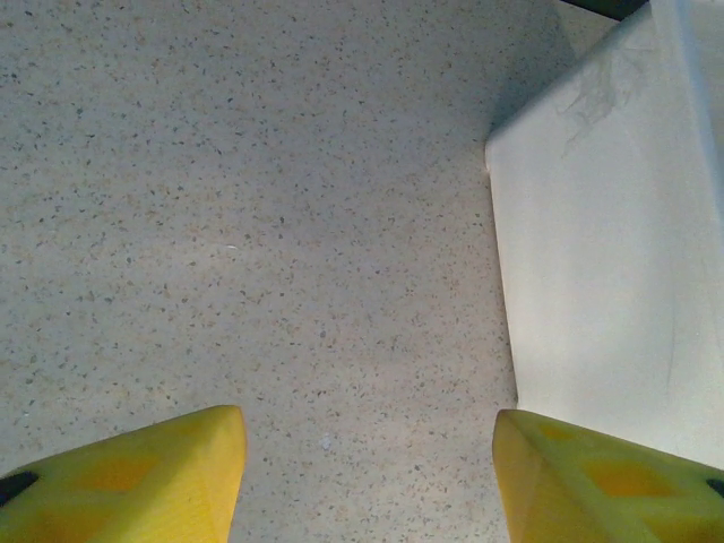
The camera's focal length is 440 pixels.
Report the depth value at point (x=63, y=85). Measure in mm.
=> 264mm
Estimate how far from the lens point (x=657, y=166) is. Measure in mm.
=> 239mm
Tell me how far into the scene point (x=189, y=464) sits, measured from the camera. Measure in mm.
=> 68mm
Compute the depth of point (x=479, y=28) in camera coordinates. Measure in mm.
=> 415mm
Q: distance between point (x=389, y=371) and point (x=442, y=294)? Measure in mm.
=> 75mm
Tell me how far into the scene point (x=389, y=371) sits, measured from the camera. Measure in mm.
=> 317mm
